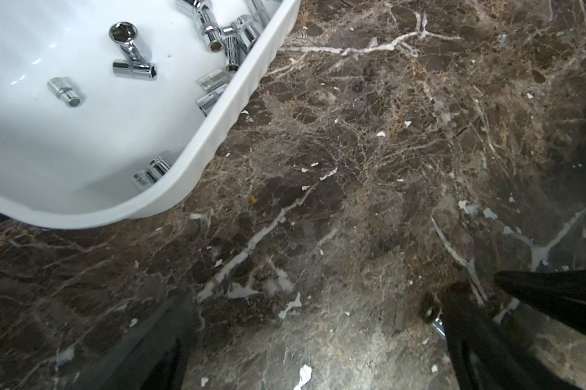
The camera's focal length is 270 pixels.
Which side of the fingers is the small chrome socket located at (x=60, y=86) on, and how far over? Give it in inches. Count right as positive.
-7.0

Does the white storage box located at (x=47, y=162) appear on the right-hand side relative to the gripper?
No.

Along the approach direction, how far is the white storage box past the fingertips? Give it in inches.
3.5

Robot, how far up or down in your own frame do you need to shift to line up with the white storage box? Give it in inches. Use signs: + is down.
-0.4

